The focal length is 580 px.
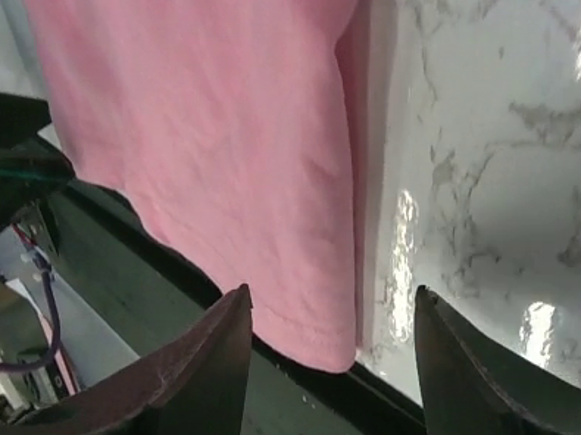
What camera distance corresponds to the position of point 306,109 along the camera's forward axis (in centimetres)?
14.4

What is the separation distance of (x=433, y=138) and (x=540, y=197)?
29 mm

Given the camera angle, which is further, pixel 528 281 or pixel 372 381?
pixel 372 381

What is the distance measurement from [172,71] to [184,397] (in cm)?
13.5

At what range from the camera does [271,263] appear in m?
0.19

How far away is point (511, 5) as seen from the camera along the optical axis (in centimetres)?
10.5

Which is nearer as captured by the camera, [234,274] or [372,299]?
[372,299]

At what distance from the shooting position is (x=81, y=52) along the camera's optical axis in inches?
9.81

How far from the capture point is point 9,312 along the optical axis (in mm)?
859

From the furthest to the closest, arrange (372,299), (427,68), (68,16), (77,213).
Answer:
(77,213), (68,16), (372,299), (427,68)

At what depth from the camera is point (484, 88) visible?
0.386 feet

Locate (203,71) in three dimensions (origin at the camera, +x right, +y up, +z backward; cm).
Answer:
(-2.7, 4.5, -18.1)

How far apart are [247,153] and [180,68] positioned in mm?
38

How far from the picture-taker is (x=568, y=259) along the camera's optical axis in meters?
0.12

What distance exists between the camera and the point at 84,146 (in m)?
0.28

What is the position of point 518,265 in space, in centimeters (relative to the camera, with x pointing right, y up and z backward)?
(5.4, -1.1, -13.1)

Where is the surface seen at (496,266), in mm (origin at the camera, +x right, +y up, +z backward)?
(50, -12, -137)

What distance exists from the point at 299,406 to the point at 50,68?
193mm

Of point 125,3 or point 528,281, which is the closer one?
point 528,281

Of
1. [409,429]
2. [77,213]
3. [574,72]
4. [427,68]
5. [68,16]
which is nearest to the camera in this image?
[574,72]

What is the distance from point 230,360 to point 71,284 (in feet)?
1.38

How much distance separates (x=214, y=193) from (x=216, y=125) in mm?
28

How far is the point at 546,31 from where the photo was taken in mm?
102
